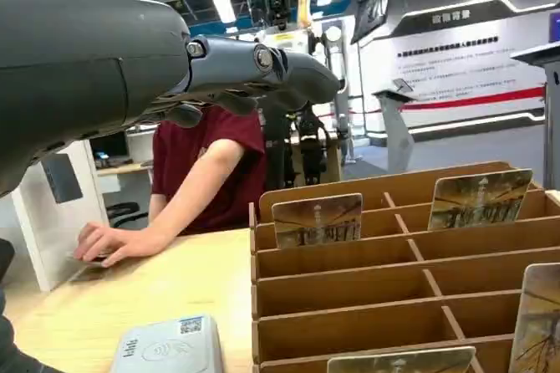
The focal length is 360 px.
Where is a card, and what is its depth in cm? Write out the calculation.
Location: (478, 200)
Endpoints: (432, 205), (524, 195)
Span in the image = √((524 − 432)² + (205 − 195)²) = 93 px
Physical span ≈ 5.2 cm
Distance from the camera = focal length × physical span ÷ span in the image = 360 × 5.2 ÷ 93 = 20.1 cm
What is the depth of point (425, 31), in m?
4.250
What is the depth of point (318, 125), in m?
1.964
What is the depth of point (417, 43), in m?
4.291
